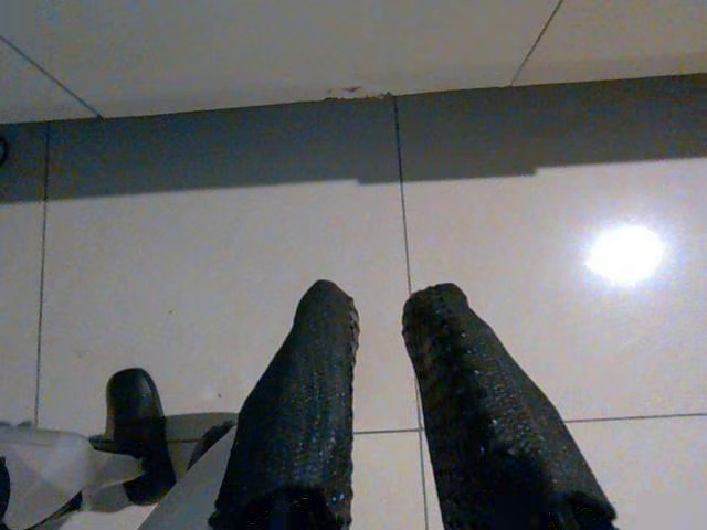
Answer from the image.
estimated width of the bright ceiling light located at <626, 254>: 9.6 cm.
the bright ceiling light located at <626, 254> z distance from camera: 66.7 cm.
